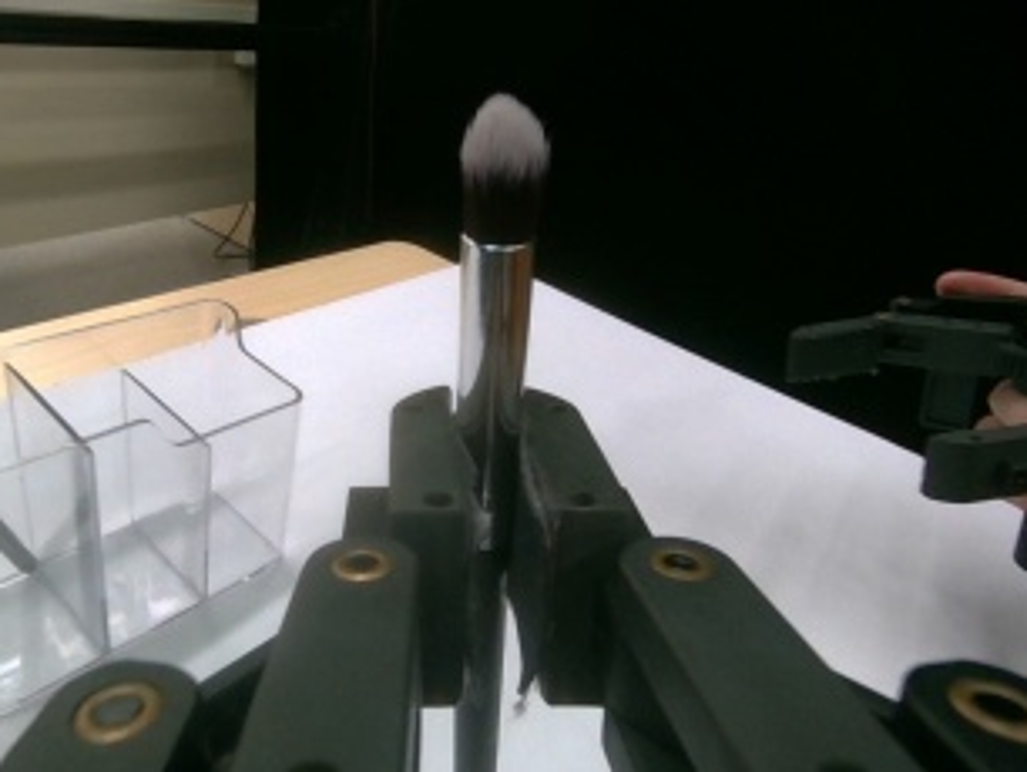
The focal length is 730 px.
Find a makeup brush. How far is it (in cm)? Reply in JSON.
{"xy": [505, 142], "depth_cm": 7.6}
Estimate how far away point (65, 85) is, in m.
1.42
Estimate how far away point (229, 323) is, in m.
0.29
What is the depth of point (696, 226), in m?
1.06
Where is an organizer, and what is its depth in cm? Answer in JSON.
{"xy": [95, 451], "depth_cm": 21.3}
